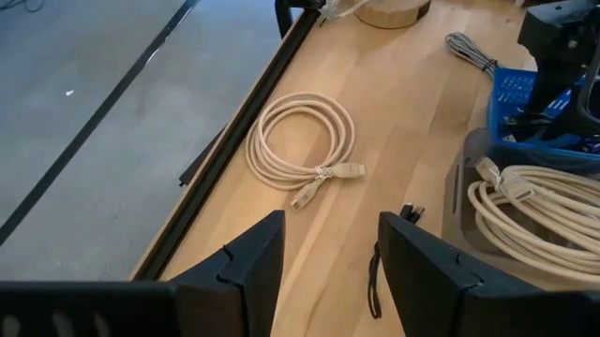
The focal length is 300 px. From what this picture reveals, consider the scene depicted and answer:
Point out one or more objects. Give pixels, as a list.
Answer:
- coiled beige cable (300, 140)

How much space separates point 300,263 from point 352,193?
0.112 m

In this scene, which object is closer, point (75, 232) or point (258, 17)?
point (75, 232)

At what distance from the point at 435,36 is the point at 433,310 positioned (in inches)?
20.94

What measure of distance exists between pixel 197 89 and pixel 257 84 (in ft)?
4.142

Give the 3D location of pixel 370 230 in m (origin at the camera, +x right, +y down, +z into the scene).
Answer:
(0.085, 0.074, 0.378)

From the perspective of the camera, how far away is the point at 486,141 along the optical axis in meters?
0.350

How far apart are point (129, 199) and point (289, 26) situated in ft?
3.857

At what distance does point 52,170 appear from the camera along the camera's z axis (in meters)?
1.485

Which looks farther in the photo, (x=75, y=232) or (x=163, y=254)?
(x=75, y=232)

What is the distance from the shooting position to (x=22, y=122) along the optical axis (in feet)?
5.372

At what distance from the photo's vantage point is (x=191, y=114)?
1.534 meters

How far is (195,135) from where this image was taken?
4.848 ft

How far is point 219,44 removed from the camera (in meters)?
1.726

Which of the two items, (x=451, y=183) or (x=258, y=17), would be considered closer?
(x=451, y=183)

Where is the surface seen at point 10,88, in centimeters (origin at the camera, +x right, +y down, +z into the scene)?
(-169.9, -48.4, 175.1)

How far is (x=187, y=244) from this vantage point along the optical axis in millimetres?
393

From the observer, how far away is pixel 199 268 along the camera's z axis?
64 mm
